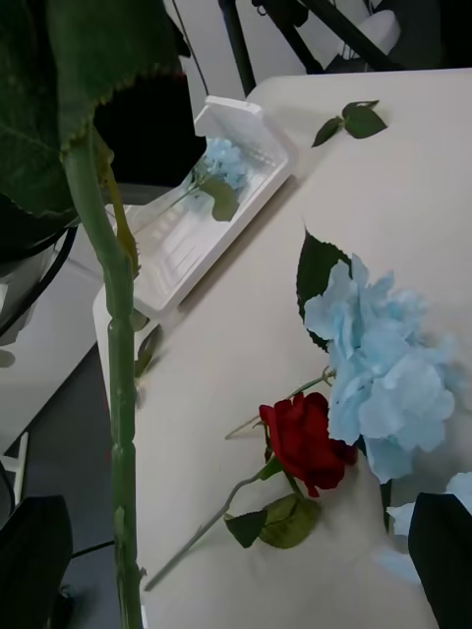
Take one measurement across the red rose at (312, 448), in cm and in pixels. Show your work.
True size ~ 8.6 cm
Edge pixels: (284, 400), (335, 485)
Size in pixels = sqrt((335 - 284)**2 + (485 - 400)**2) = 99 px
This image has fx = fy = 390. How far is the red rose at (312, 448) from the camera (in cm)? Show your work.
Depth = focal length * true size / size in pixels = 390 * 8.6 / 99 = 33.9 cm
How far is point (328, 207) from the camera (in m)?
0.53
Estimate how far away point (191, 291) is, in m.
0.69
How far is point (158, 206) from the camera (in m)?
0.82
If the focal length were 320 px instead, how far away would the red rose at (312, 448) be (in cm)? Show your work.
Depth = focal length * true size / size in pixels = 320 * 8.6 / 99 = 27.8 cm
